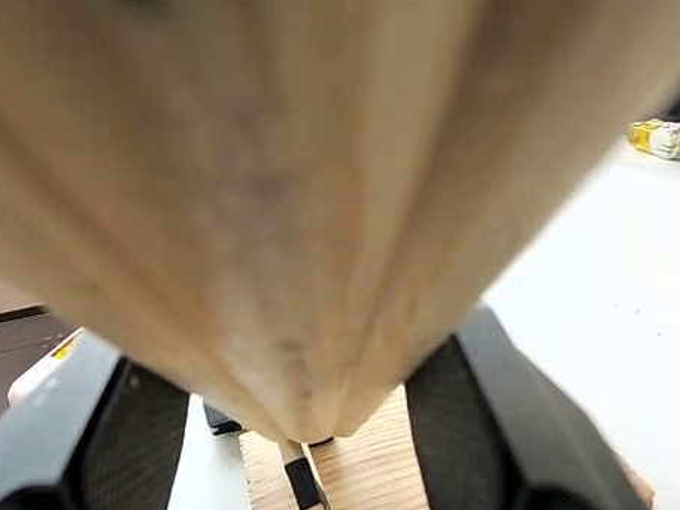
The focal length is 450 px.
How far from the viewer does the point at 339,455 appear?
1.024 feet

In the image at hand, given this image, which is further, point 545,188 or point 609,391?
point 609,391

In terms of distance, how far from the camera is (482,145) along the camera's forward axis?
50 mm

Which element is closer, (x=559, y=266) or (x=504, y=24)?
(x=504, y=24)

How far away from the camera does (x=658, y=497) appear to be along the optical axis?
0.30m

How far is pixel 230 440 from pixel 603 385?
0.30 meters

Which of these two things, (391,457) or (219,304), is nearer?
(219,304)

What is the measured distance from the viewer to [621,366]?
0.38 meters

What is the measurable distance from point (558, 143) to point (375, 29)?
2.4 cm

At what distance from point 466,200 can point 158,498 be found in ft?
0.22

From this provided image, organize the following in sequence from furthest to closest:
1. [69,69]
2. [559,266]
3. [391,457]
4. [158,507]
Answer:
[559,266], [391,457], [158,507], [69,69]

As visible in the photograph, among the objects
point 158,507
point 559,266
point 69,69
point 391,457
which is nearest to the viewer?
point 69,69

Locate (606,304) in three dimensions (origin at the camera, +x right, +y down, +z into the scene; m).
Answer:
(0.249, 0.047, 0.443)

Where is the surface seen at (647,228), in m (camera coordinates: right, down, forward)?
(0.348, -0.030, 0.537)

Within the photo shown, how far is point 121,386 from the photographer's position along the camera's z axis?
6.4 centimetres

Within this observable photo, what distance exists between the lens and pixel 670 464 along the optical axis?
31.4 centimetres

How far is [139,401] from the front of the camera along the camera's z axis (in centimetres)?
6.8

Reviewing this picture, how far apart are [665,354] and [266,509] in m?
0.34

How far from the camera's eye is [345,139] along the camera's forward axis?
48mm

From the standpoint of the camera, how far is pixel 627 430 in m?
0.34

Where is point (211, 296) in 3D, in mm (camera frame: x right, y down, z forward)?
(-17, 5, 59)

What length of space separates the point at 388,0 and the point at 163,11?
0.02 metres

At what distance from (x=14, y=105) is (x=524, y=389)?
7.1cm
